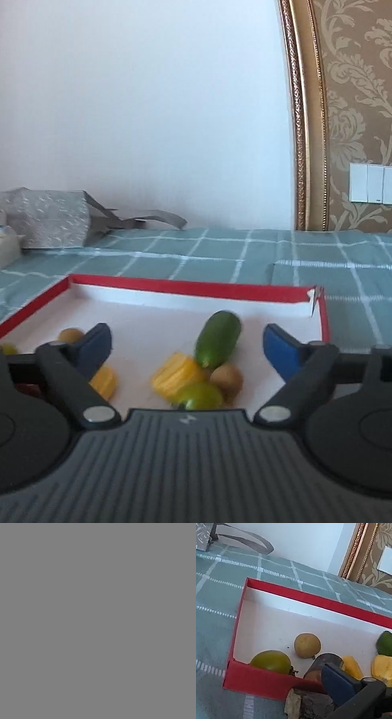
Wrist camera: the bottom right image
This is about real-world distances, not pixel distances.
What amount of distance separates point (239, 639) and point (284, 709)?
99 millimetres

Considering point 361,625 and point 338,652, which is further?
point 361,625

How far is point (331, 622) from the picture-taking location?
0.371m

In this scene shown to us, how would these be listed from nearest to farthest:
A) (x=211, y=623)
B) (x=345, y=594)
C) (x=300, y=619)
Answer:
(x=211, y=623) < (x=300, y=619) < (x=345, y=594)

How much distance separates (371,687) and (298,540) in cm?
75.8

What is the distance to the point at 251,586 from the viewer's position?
33.4cm

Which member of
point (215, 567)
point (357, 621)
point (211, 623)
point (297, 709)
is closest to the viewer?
point (297, 709)

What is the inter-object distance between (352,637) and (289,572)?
25.8 cm

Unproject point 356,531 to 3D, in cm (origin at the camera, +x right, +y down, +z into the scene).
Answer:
(21.2, -28.2, 70.8)

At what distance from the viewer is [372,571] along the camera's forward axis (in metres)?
0.789

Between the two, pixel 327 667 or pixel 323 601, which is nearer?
pixel 327 667

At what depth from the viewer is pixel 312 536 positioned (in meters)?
0.790

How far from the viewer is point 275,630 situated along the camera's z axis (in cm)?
29.8

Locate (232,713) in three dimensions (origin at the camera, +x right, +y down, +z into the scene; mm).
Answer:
(-45, 73, 169)

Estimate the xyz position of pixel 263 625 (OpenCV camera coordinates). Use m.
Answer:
(-0.038, 0.006, 0.295)

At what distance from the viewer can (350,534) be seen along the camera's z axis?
2.414 feet

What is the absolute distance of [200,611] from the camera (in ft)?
0.904

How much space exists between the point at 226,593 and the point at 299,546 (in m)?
0.523

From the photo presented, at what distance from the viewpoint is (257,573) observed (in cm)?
46.5

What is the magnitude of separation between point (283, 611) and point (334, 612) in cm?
8.3

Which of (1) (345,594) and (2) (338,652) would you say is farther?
(1) (345,594)

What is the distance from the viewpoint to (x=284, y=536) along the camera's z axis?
775 mm

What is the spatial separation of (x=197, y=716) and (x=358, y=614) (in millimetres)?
299
